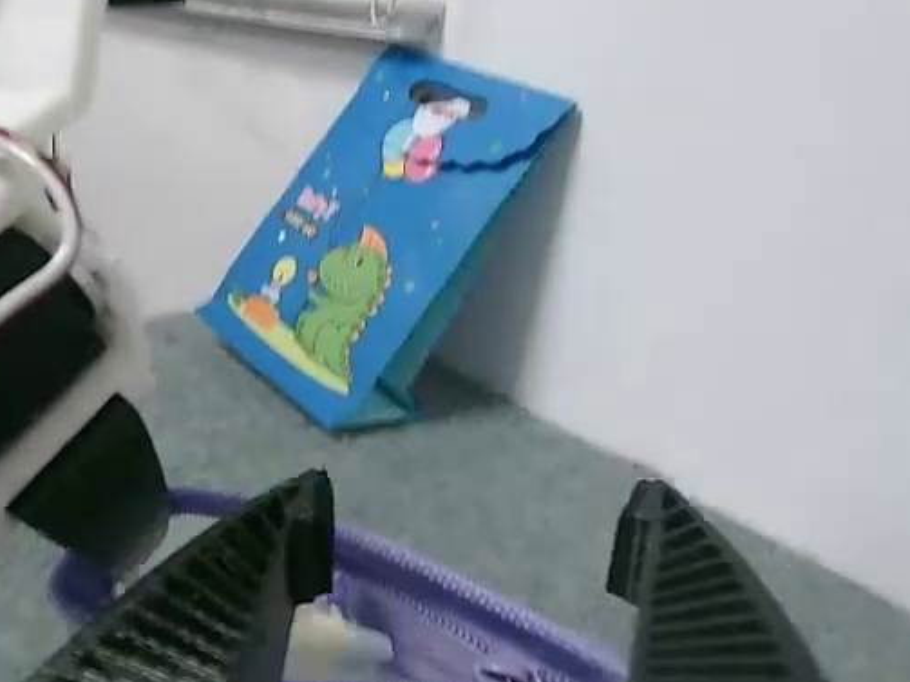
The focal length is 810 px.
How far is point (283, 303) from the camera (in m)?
0.576
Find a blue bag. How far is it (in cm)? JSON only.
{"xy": [386, 241], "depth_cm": 54.1}
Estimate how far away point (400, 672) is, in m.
0.162
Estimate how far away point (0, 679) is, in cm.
31.4
